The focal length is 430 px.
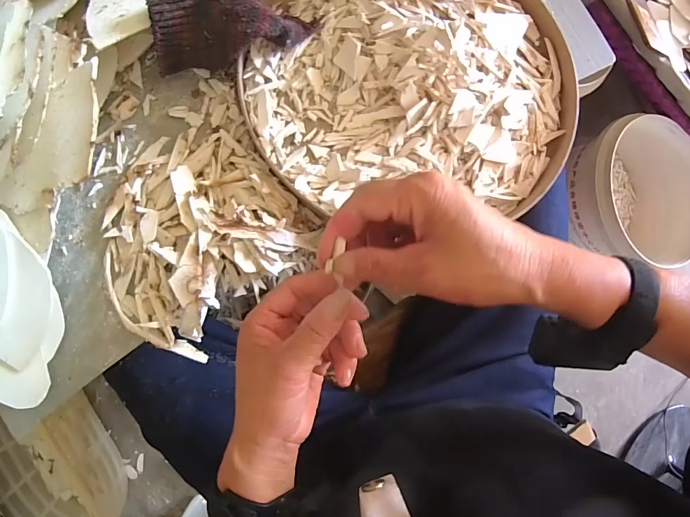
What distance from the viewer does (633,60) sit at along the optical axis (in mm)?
561

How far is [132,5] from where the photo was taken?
0.29 m

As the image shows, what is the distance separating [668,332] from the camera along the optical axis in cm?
21.0

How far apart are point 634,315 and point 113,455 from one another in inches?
42.72

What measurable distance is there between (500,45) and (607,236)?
17.74 inches

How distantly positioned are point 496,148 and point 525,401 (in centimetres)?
24.3

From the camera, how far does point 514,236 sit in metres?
0.22

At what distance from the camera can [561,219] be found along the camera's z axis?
434 millimetres

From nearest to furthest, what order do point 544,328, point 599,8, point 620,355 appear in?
point 620,355 → point 544,328 → point 599,8

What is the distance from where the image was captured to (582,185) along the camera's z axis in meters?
0.69

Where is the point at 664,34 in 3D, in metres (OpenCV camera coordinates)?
(0.541, -0.408, 0.525)

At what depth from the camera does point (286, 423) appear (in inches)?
10.10

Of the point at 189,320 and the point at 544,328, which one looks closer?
the point at 544,328

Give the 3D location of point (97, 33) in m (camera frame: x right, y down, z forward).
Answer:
(-0.213, -0.186, 0.282)

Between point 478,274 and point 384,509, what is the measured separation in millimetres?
151

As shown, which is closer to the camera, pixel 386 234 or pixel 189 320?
pixel 386 234

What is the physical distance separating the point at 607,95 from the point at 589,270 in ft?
2.99

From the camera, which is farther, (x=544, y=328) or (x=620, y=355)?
(x=544, y=328)

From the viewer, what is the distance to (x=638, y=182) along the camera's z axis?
0.81 metres

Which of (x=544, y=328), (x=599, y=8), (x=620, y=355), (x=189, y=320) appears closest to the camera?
(x=620, y=355)

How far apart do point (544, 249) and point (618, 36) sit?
2.023ft

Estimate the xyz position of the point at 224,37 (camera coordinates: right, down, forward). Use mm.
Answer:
(-97, -169, 293)

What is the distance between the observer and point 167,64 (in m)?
0.32
